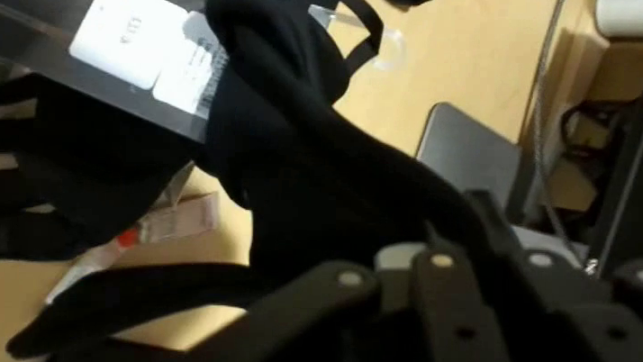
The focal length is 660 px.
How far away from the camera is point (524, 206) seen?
75.1cm

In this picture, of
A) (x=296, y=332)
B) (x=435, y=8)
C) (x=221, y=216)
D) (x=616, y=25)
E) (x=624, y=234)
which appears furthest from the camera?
(x=616, y=25)

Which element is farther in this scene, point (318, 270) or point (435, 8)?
point (435, 8)

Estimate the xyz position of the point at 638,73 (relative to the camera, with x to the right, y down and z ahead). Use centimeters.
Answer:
(37.4, -12.7, 76.6)

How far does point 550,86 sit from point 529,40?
2.60 inches

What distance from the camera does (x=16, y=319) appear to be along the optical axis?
1.375 feet

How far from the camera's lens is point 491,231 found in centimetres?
14.4

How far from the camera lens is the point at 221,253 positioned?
1.686 feet

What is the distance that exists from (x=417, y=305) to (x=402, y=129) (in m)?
0.52

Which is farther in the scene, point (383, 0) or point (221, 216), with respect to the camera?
point (383, 0)

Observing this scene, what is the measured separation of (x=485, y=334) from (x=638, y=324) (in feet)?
0.08

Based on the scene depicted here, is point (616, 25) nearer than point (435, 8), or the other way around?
point (435, 8)

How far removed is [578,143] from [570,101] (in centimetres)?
10.4

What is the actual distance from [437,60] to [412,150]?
0.09m

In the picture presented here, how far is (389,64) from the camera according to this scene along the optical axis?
594mm

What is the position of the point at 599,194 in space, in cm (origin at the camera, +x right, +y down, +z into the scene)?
(27.2, 1.4, 64.0)

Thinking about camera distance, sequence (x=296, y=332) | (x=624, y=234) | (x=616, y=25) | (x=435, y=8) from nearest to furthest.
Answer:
(x=296, y=332) → (x=624, y=234) → (x=435, y=8) → (x=616, y=25)

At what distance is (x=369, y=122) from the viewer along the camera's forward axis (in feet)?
1.95

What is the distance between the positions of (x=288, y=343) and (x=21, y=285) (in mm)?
364

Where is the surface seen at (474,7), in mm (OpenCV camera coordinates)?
(153, -174, 654)

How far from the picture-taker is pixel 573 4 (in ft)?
2.49

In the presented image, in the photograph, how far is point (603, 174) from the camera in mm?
636

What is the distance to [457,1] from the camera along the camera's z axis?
0.64 meters
